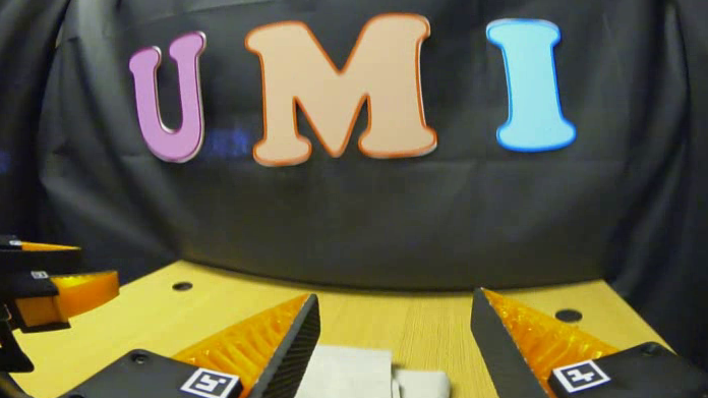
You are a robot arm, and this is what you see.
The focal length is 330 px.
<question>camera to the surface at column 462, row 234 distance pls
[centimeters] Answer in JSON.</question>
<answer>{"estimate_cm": 58.3}</answer>
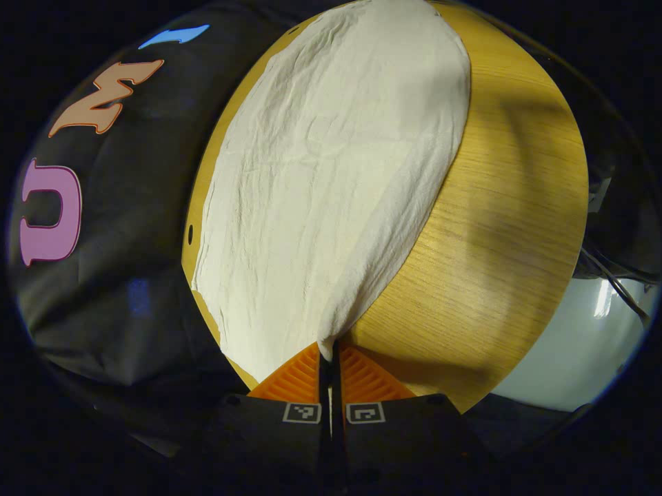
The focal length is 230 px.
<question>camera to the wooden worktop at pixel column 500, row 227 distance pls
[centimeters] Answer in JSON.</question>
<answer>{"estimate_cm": 7.5}</answer>
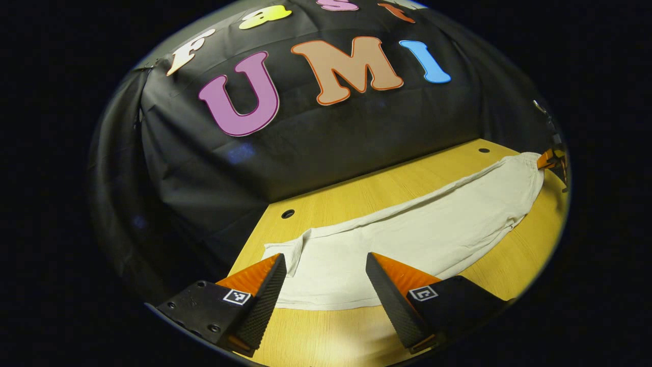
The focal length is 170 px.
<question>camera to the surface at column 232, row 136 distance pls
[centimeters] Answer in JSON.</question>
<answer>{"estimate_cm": 48.2}</answer>
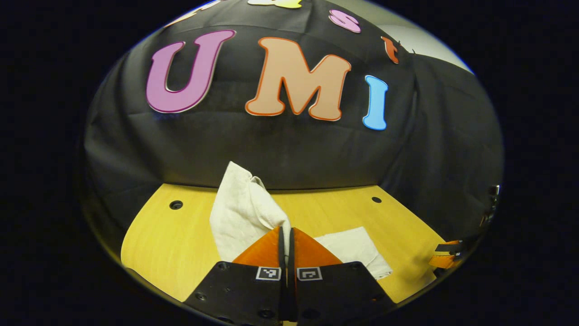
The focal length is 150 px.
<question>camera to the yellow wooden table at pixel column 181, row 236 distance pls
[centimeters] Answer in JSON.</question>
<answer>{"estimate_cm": 26.5}</answer>
